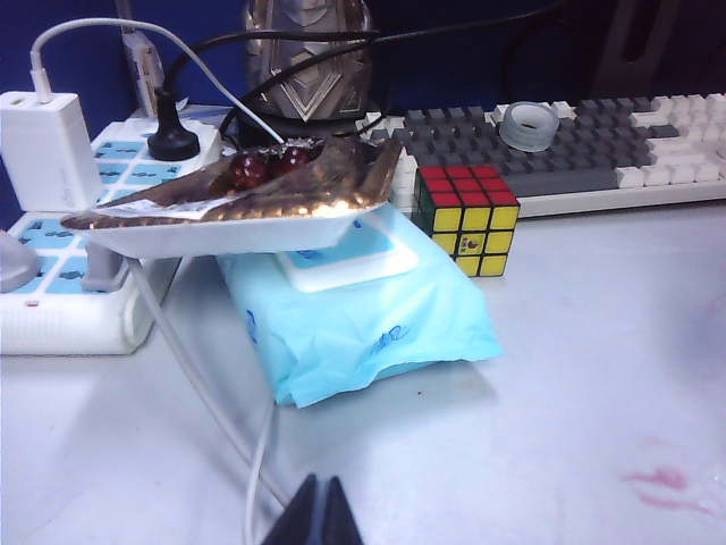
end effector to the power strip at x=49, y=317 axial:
15.9 centimeters
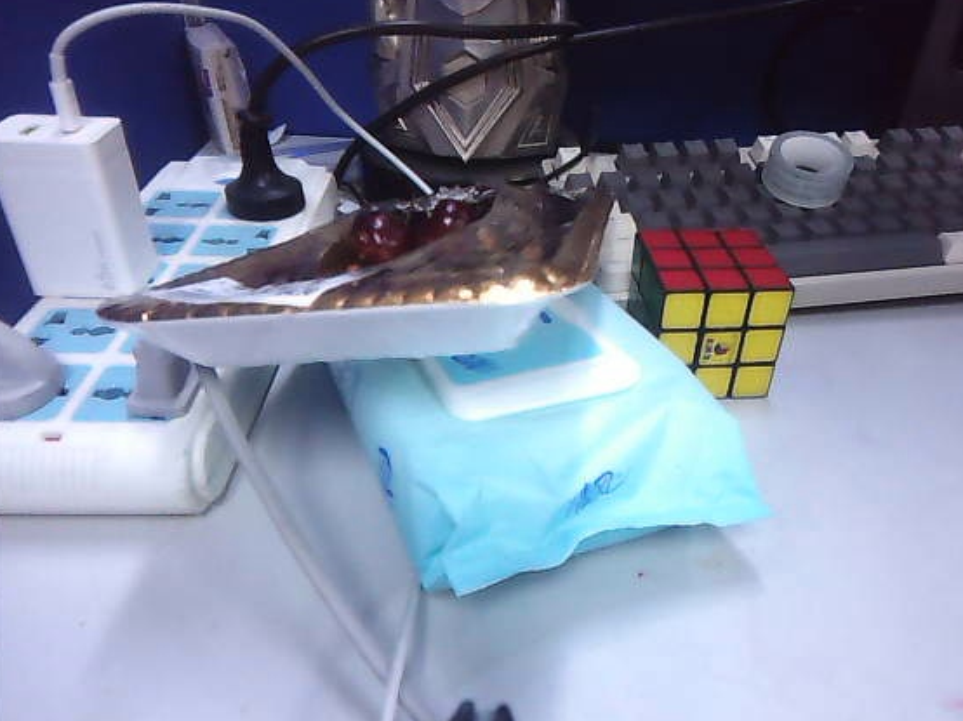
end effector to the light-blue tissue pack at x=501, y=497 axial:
13.1 centimeters
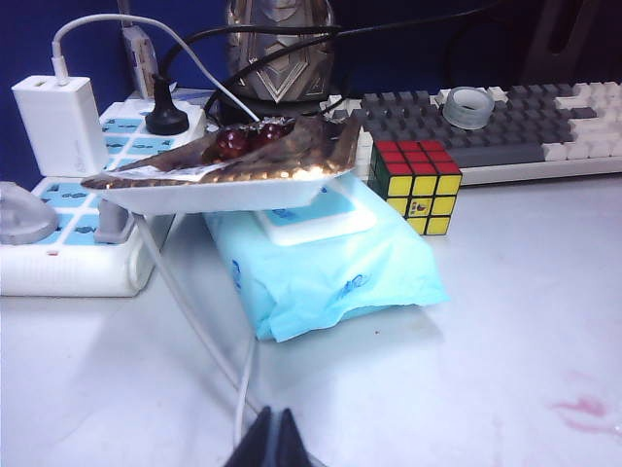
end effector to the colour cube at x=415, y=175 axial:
23.4 centimeters
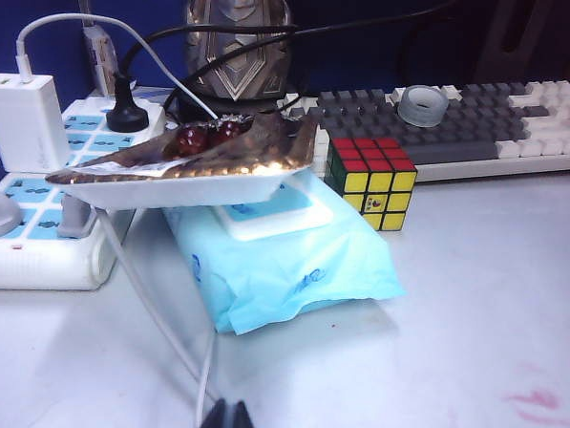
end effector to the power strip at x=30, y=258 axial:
16.1 centimeters
